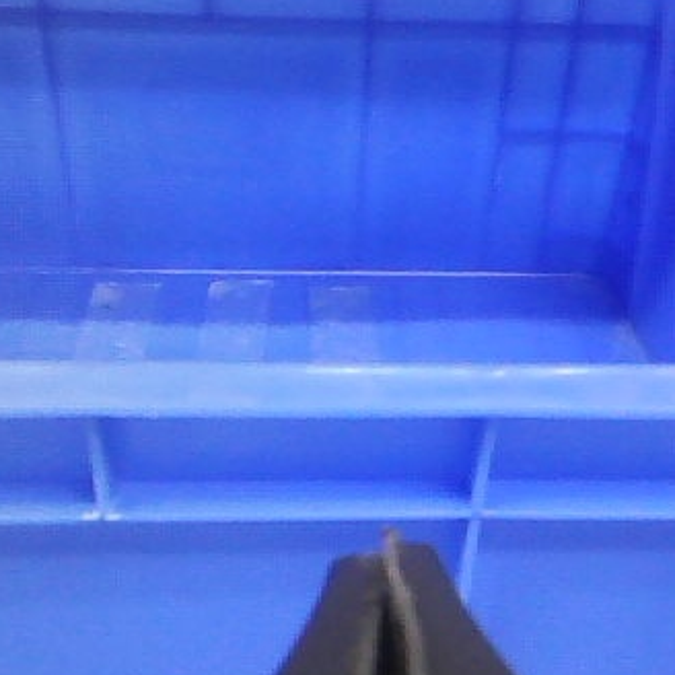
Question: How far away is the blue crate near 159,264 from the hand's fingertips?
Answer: about 39.0 cm

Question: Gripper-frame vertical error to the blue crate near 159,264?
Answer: down by 6.1 cm

